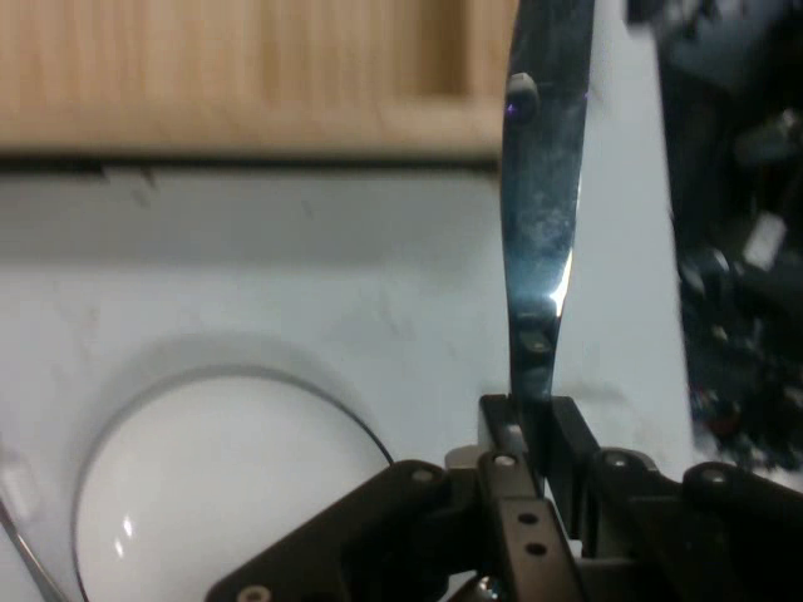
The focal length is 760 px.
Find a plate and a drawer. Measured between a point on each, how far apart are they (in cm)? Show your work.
Plate: pixel (202, 482), depth: about 41.3 cm
Drawer: pixel (252, 75), depth: about 39.9 cm
Difference across the image: about 21.8 cm
Depth difference = 41.3 - 39.9 = 1.4 cm
Distance = sqrt(difference across the image^2 + depth difference^2) = sqrt(21.8^2 + 1.4^2) = 21.8 cm
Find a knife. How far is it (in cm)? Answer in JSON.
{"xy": [546, 188], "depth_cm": 16.4}
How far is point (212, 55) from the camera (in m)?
0.399
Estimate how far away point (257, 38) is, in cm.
39.7
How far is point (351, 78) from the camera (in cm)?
39.7
